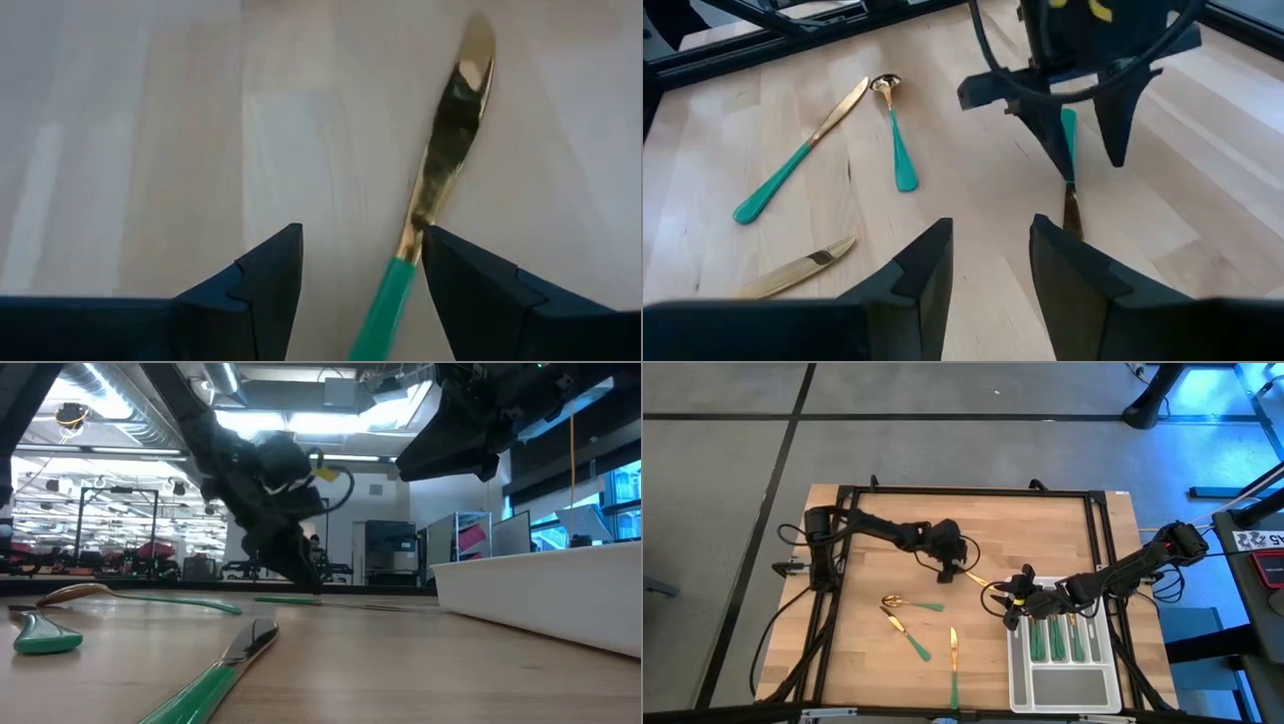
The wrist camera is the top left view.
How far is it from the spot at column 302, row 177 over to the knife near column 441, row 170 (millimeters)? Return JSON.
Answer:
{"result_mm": 58}
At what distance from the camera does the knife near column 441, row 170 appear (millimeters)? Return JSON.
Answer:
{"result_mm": 136}
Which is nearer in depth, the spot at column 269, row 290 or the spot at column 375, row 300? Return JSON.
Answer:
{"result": "spot at column 269, row 290"}
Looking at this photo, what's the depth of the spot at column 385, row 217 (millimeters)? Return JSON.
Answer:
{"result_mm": 131}
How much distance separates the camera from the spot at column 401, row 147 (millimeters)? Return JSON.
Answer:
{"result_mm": 142}
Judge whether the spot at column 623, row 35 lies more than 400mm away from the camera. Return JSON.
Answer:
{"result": false}
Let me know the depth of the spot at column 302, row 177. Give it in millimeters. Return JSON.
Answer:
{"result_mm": 138}
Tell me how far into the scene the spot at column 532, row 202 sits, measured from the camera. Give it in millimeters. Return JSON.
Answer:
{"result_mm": 132}
